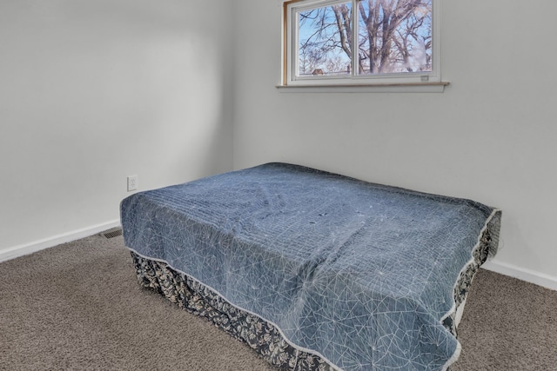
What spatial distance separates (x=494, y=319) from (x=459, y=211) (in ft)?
1.68

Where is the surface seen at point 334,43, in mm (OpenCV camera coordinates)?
(416, -1052, 2668)

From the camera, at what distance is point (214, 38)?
306 cm

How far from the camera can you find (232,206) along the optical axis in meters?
1.80

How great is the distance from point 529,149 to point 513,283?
0.74m

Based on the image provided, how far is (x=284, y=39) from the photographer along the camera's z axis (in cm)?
290

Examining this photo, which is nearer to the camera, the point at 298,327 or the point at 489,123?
the point at 298,327

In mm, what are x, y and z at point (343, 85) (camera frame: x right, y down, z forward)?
(453, -699, 2514)

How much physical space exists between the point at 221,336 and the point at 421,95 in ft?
5.81

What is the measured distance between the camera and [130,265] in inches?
84.4

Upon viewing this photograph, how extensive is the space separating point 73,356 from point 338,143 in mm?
2006

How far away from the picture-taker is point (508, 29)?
1872 mm

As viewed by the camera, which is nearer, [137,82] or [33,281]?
[33,281]

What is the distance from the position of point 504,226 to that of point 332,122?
1280 millimetres

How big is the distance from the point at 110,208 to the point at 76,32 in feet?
3.94

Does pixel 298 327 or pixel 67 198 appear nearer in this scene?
pixel 298 327

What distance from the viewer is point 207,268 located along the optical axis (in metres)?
1.53

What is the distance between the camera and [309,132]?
2.80 metres

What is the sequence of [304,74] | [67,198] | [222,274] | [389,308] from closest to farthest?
[389,308]
[222,274]
[67,198]
[304,74]

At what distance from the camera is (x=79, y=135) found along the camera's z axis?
2369 millimetres

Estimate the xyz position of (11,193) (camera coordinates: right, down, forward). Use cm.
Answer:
(-158, 5, 214)

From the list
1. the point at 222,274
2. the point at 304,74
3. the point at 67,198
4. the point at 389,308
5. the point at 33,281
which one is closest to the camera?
the point at 389,308

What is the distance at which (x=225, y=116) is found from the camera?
130 inches
